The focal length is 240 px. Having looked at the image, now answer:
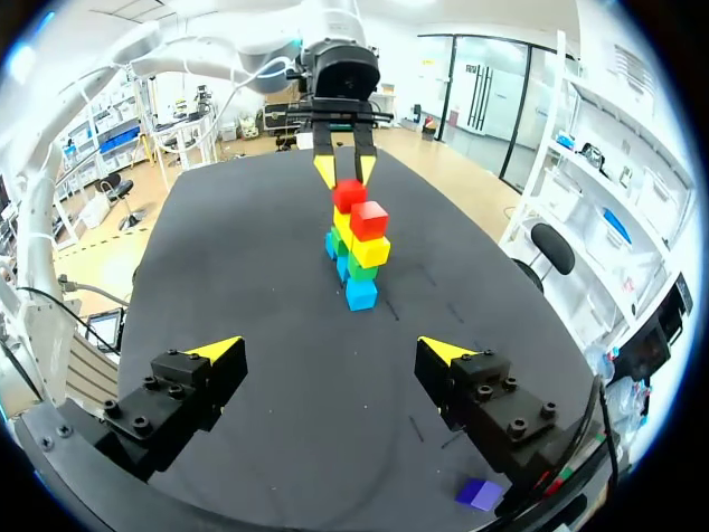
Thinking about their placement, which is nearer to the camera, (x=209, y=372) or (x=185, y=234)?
(x=209, y=372)

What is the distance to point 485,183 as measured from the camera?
2698 mm

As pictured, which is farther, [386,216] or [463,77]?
[463,77]

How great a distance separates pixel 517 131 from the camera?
2.543m

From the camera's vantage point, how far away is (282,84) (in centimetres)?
29.3

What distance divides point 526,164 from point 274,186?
3.991 m

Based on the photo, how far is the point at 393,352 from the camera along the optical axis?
0.258m

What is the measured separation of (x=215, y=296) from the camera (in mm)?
279

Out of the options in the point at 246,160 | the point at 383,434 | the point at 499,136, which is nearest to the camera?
the point at 383,434

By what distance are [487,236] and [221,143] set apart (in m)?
3.763

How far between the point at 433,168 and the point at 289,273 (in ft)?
9.761

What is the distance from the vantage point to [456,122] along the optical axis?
3.651 metres

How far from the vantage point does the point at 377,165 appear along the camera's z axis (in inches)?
24.86

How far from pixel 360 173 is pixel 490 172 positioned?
3.822 metres

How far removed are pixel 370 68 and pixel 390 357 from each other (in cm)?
31.4

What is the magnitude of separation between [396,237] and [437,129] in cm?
476.0

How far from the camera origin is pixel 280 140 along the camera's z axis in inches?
99.36

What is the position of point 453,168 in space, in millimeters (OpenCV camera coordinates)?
(1399, -1346, 2896)

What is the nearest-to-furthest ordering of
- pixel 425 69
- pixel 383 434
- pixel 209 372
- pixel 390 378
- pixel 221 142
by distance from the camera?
1. pixel 209 372
2. pixel 383 434
3. pixel 390 378
4. pixel 221 142
5. pixel 425 69

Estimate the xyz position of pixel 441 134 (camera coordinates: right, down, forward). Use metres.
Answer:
(1.763, -2.580, 3.950)

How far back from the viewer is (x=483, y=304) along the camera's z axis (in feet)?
1.049

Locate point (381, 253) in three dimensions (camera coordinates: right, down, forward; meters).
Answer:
(0.030, -0.014, 0.255)

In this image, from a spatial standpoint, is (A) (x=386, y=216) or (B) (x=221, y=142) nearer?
(A) (x=386, y=216)
